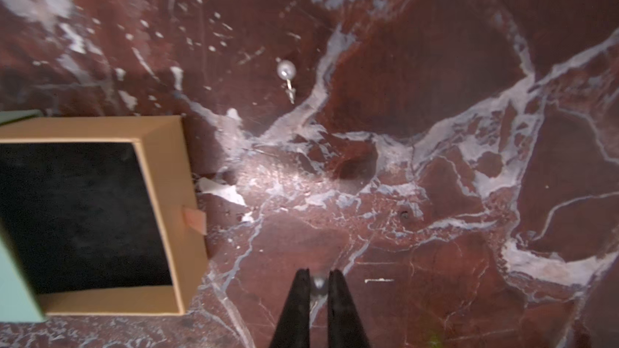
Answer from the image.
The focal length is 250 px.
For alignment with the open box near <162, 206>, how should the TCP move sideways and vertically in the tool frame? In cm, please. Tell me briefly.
Shift it 6.7cm to the left and 1.5cm up.

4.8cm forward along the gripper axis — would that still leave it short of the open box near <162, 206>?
no

